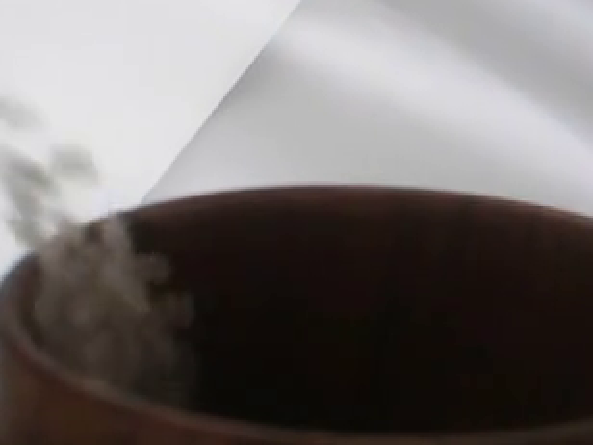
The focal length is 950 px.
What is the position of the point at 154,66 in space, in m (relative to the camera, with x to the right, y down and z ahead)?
(-0.065, -0.072, 0.437)

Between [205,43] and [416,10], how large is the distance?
0.242 m

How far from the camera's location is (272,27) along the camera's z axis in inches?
23.94

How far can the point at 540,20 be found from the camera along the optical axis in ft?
2.310

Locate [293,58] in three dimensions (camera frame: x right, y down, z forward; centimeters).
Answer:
(-0.2, -11.1, 63.7)

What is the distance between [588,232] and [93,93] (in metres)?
0.295

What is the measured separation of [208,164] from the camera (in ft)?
1.947

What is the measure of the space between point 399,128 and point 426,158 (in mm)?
28

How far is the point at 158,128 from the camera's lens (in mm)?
500

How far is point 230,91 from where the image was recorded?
2.020 feet

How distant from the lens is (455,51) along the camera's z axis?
0.673m

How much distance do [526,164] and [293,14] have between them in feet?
0.624

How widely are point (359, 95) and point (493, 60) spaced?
0.113 m

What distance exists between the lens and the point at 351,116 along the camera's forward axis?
0.626 m

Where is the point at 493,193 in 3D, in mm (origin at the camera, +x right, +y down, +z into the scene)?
(131, -19, 624)

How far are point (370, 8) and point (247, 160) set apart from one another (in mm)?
158

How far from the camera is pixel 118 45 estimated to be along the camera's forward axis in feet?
1.256

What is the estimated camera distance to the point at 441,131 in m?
0.636
